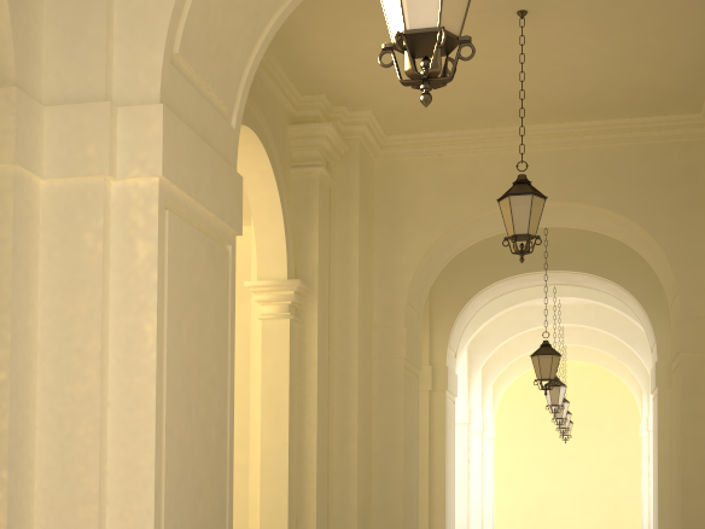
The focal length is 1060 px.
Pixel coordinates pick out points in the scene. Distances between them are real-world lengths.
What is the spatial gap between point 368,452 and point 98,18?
28.3ft

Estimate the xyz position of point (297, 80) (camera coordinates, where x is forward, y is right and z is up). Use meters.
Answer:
(13.03, -0.65, 2.13)

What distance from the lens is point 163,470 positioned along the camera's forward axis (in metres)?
6.10

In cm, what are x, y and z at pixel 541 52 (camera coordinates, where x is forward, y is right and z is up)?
(1226, 207, 228)

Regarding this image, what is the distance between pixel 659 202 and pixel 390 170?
142 inches

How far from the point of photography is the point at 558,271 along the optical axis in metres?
18.8

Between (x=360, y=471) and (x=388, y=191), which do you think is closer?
(x=360, y=471)

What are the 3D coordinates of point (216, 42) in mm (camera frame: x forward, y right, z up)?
(7174, -881, 1404)

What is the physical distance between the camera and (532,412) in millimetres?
40030

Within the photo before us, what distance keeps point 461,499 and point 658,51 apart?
672 inches

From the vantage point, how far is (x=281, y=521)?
40.0 feet

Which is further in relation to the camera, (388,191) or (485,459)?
(485,459)

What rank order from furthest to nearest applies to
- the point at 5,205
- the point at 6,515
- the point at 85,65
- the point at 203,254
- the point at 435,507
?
1. the point at 435,507
2. the point at 203,254
3. the point at 85,65
4. the point at 5,205
5. the point at 6,515

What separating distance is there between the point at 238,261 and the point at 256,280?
272 inches

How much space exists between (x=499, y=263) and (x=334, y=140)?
6.27 m

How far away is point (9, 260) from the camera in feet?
19.6

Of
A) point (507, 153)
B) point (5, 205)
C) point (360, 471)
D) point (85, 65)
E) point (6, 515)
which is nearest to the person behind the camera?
point (6, 515)

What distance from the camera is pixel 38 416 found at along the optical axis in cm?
608

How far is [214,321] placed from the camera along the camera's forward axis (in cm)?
710

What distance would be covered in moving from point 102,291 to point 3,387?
0.79 metres

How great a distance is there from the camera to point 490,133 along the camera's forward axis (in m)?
14.6

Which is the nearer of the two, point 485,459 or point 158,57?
point 158,57

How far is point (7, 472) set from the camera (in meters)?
5.72
